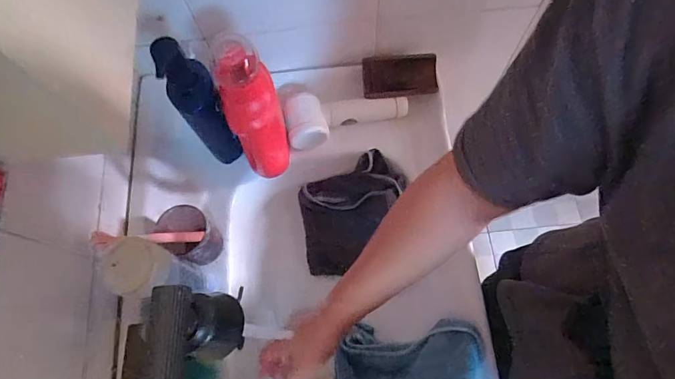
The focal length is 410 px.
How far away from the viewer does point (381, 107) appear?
648mm

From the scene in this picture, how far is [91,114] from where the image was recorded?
0.345 m

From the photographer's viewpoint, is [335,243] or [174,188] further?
[335,243]

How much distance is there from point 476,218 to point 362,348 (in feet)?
1.039

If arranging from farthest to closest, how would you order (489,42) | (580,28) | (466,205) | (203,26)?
(489,42) → (203,26) → (466,205) → (580,28)

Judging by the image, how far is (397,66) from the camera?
64.4cm

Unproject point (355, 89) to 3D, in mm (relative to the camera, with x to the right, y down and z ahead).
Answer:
(30, -168, 688)

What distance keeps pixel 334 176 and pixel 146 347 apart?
36.6 cm

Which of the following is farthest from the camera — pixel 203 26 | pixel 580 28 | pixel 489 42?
pixel 489 42

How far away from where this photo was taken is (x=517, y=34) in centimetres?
63.4

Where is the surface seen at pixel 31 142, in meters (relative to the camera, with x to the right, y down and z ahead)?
(-0.253, -0.038, 0.340)

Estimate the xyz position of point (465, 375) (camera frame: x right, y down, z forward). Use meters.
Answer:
(0.149, 0.217, 0.469)

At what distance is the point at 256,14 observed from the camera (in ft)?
1.869

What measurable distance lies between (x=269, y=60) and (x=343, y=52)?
0.387 feet

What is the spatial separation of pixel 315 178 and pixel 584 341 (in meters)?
0.450

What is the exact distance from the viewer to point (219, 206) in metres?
0.658

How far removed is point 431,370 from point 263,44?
20.27 inches

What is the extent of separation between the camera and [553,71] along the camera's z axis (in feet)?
0.795

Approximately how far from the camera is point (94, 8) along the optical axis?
385 millimetres

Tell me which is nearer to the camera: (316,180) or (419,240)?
(419,240)

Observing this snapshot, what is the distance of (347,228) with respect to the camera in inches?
26.81

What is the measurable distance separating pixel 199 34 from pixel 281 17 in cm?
11.9

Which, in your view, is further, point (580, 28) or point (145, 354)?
point (145, 354)
